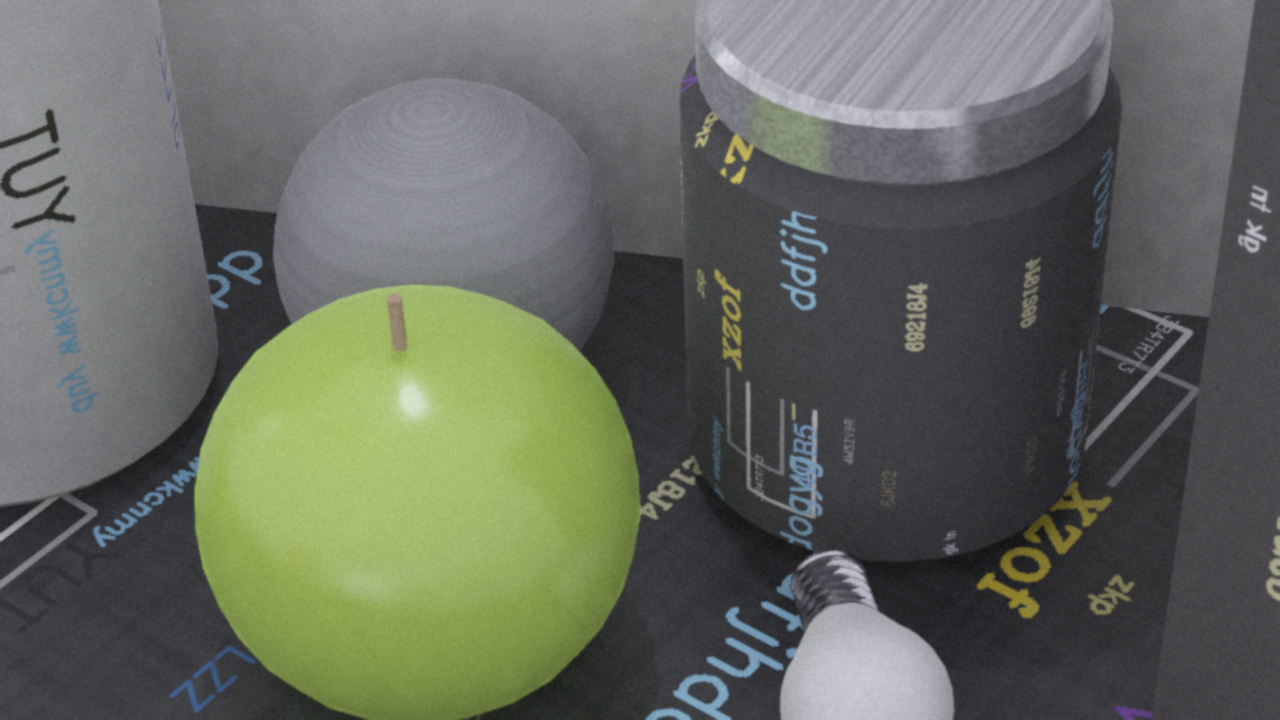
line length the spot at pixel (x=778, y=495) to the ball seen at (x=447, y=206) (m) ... 0.081
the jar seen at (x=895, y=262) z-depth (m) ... 0.429
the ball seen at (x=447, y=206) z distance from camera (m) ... 0.473
